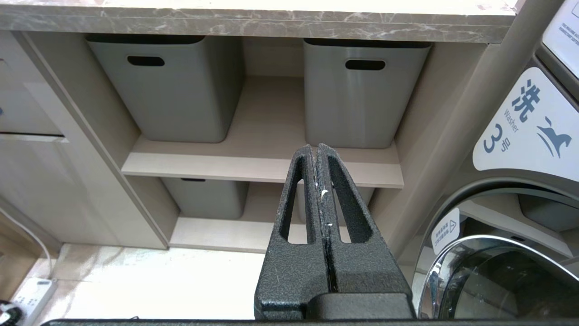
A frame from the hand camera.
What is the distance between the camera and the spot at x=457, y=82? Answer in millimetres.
468 millimetres
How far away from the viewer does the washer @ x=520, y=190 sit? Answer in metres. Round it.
0.34 metres
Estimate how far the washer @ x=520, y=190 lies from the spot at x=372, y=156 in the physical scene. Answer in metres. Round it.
0.44 metres
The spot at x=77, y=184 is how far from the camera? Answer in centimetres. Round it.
77 centimetres
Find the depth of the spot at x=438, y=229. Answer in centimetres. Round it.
52 centimetres
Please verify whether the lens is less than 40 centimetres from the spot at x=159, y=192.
no
